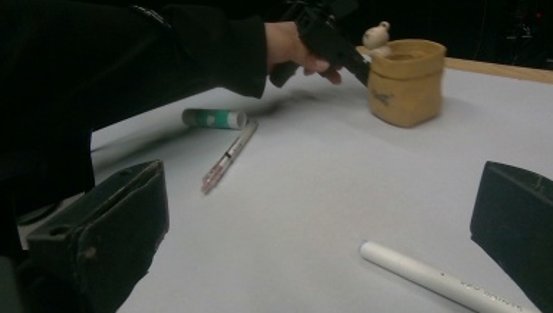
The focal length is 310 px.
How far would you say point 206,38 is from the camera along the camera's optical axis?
1.124 feet

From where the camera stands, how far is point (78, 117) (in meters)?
0.322

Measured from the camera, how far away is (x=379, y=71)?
0.332 meters

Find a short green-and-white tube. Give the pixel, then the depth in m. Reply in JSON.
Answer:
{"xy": [214, 117], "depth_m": 0.424}

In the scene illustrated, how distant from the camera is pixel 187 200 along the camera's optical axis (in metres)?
0.311

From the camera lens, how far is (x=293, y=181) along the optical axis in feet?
0.990

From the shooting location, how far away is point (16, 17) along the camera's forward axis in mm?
272

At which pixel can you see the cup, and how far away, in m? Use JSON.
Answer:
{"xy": [404, 82], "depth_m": 0.319}

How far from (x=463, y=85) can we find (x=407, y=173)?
0.211 meters

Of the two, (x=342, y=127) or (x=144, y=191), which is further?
(x=342, y=127)

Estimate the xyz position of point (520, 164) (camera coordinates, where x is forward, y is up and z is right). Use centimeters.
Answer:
(25.7, -0.7, 20.8)

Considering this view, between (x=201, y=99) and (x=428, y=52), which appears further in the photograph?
(x=201, y=99)

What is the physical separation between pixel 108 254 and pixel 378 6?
5.637ft

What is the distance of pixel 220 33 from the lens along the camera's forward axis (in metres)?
0.346

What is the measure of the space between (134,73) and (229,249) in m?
0.209

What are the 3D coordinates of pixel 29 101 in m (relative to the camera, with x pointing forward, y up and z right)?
(0.292, 0.051, -0.227)

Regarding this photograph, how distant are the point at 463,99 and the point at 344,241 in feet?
0.865

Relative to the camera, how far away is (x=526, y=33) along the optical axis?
151.7 cm
